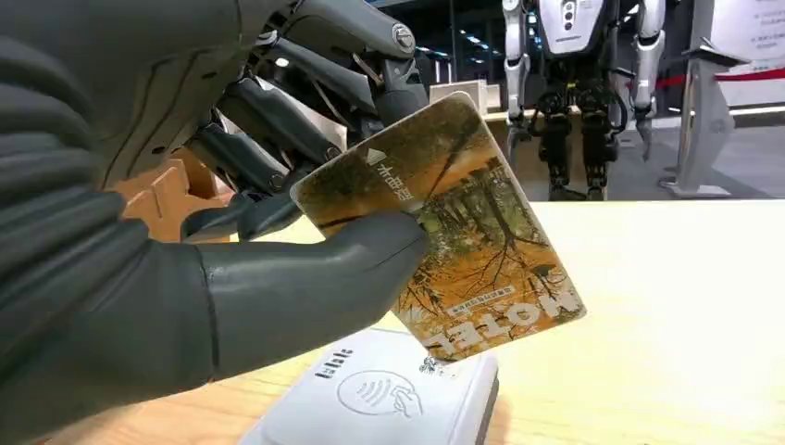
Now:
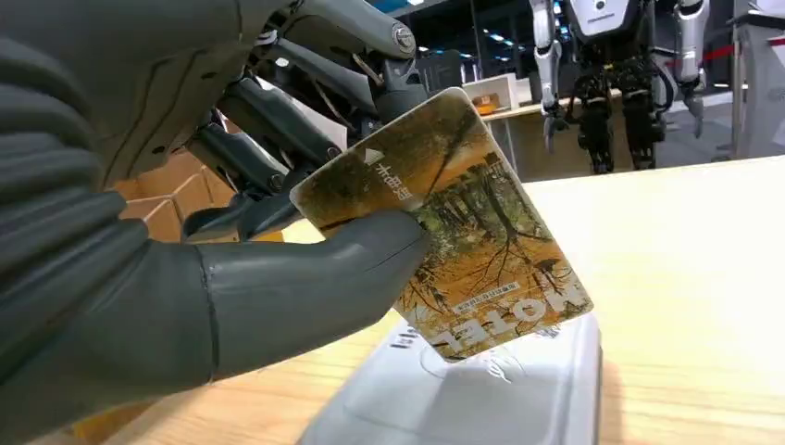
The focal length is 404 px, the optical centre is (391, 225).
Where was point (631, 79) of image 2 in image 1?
[591, 100]
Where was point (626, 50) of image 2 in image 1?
[588, 72]
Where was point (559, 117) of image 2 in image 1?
[523, 128]
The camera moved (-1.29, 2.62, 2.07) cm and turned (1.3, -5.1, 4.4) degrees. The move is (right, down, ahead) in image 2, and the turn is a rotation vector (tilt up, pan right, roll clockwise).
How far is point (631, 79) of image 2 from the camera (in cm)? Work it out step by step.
In image 1: (591, 100)
Lens distortion: small
Corrected for the turn = (591, 100) rotated by (-1.3, 5.1, -4.4) degrees = (626, 87)
Disparity in y = 87 − 79 = 8 px, too small to triangulate
Depth ≈ 170.7 cm
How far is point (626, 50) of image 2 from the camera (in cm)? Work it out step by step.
In image 1: (588, 72)
Lens distortion: small
Corrected for the turn = (588, 72) rotated by (-1.3, 5.1, -4.4) degrees = (620, 59)
Disparity in y = 59 − 50 = 9 px, too small to triangulate
Depth ≈ 168.9 cm
